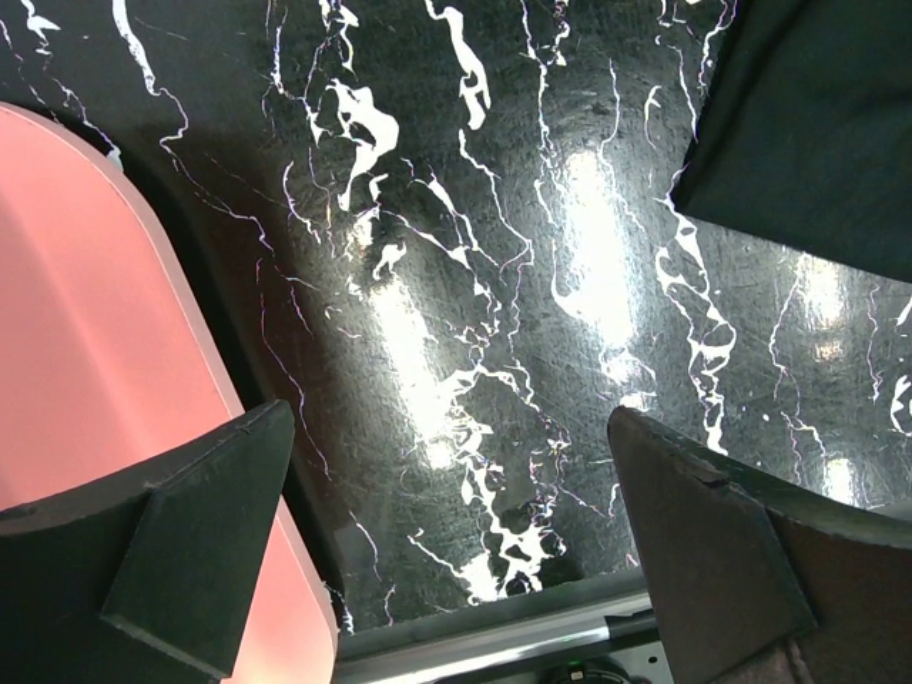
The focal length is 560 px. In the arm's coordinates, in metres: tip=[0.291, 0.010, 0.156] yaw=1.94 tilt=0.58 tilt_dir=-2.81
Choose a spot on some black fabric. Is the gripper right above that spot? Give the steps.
Black fabric: pixel (800, 163)
Where the gripper would land: (446, 303)
Error right in the picture ≈ 0.169 m
Error up in the picture ≈ 0.073 m
Picture right, in the arm's axes = (cos(yaw), sin(yaw)) = (cos(1.94), sin(1.94)) = (-0.361, 0.933)
Picture up, in the arm's axes = (-sin(yaw), cos(yaw)) = (-0.933, -0.361)
Move = error right × picture right + error up × picture up = 0.169 × (-0.361, 0.933) + 0.073 × (-0.933, -0.361) = (-0.129, 0.131) m
Target = tip + move = (0.291, 0.010) + (-0.129, 0.131) = (0.162, 0.141) m
Length of the move = √((-0.129)² + 0.131²) = 0.184 m
Lined up (within 0.02 m)? 0.184 ≥ 0.02, so no
